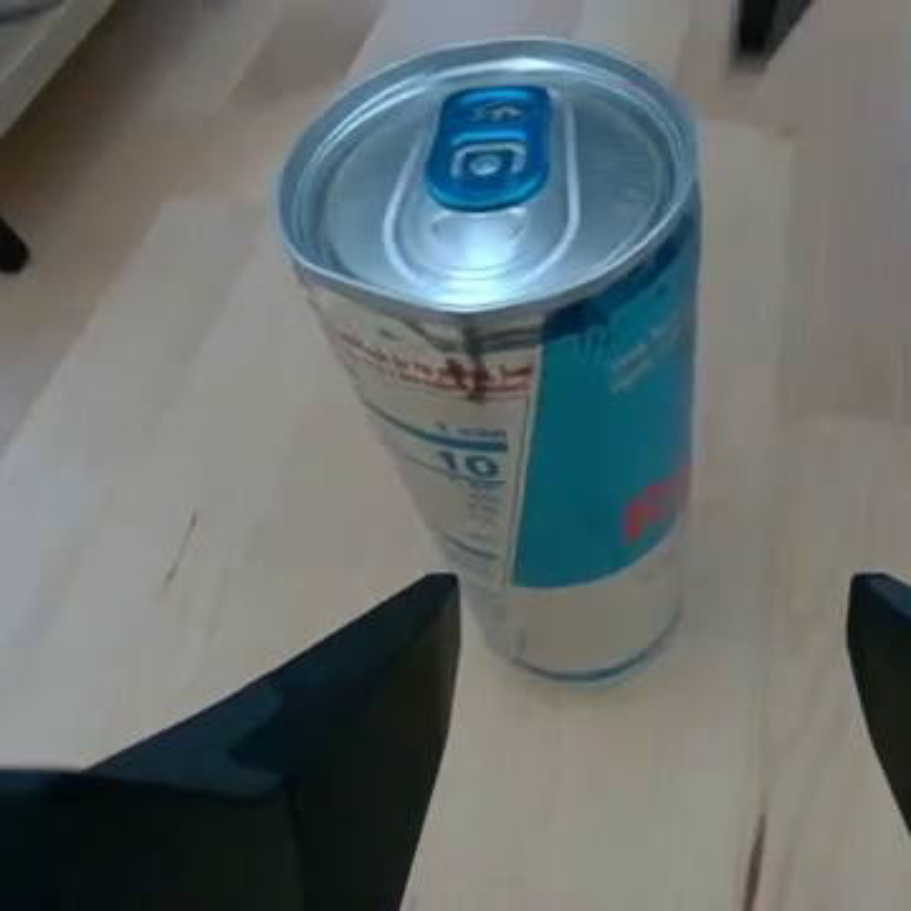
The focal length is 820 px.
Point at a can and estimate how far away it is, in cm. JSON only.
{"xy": [504, 355], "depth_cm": 9.9}
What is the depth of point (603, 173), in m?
0.102
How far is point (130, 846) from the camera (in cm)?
4.1
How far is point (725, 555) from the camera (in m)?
0.214
